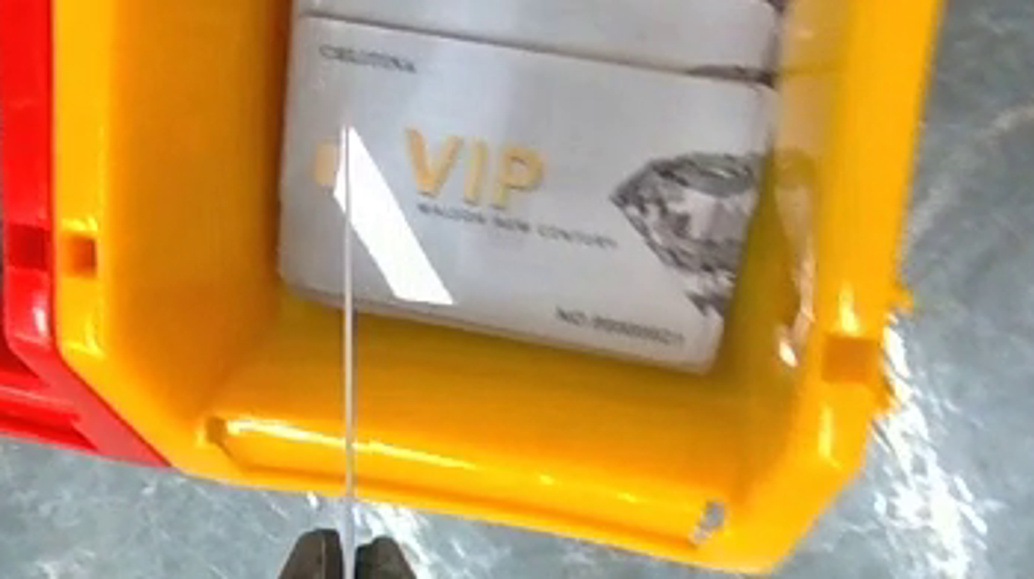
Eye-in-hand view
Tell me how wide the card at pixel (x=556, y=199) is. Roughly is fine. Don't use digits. Two inches
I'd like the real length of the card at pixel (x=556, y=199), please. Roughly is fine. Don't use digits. Three inches
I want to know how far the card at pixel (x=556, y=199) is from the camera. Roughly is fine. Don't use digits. Nine inches
